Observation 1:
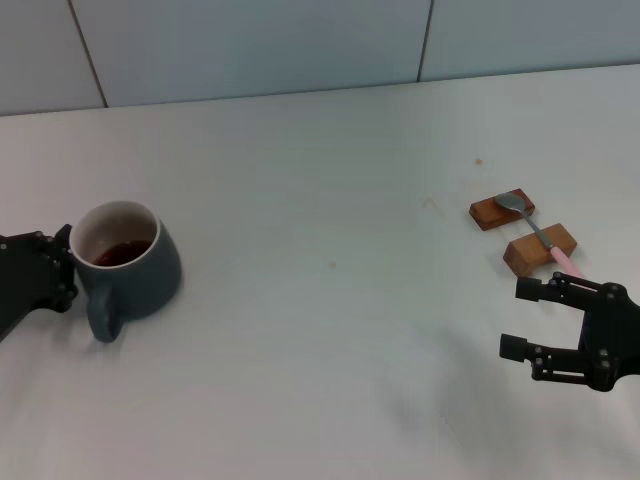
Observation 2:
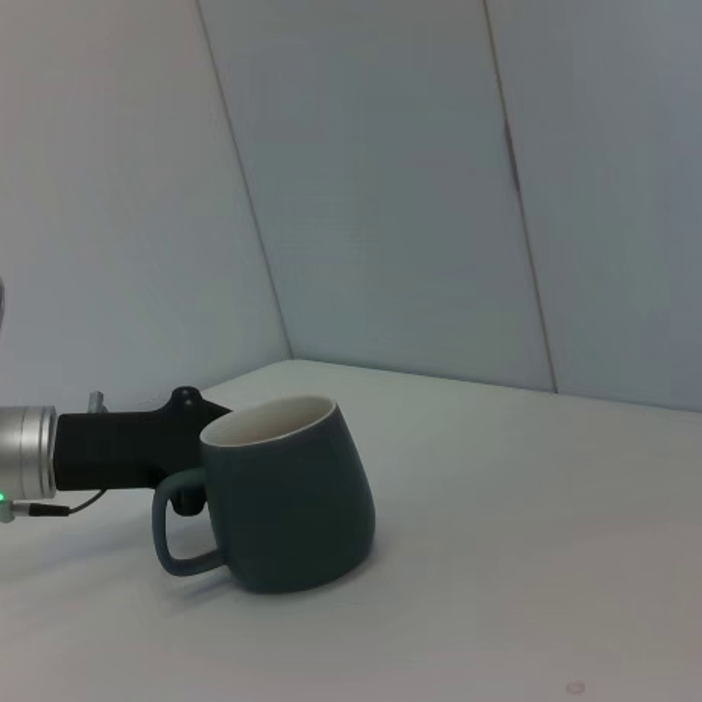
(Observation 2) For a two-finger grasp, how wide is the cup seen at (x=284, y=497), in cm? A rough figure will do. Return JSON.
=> {"result_cm": 13}
